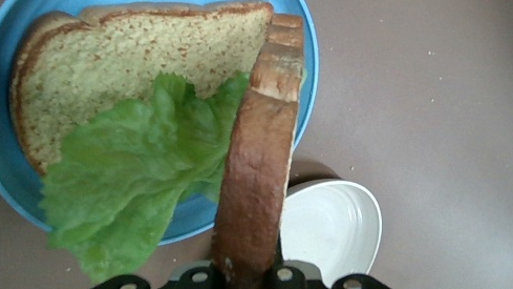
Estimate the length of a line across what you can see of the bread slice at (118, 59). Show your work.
Real span ≈ 13.0 cm
Edges: (11, 110), (241, 1)
Apparent span = sqrt((241 - 11)^2 + (110 - 1)^2) = 255 px
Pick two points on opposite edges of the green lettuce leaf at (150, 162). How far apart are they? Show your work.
Real span ≈ 5.8 cm
Edges: (106, 111), (182, 200)
Apparent span = sqrt((182 - 106)^2 + (200 - 111)^2) = 117 px
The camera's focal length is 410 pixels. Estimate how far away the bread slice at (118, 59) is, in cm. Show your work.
Depth = focal length * real span / apparent span = 410 * 13.0 / 255 = 20.9 cm
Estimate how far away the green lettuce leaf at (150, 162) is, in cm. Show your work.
Depth = focal length * real span / apparent span = 410 * 5.8 / 117 = 20.3 cm
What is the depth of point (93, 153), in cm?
19.1
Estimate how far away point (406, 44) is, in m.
0.369
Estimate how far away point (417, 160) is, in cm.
45.1
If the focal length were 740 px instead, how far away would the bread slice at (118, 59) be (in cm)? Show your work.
Depth = focal length * real span / apparent span = 740 * 13.0 / 255 = 37.7 cm
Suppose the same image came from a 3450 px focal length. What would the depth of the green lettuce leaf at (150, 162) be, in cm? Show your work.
Depth = focal length * real span / apparent span = 3450 * 5.8 / 117 = 171.0 cm
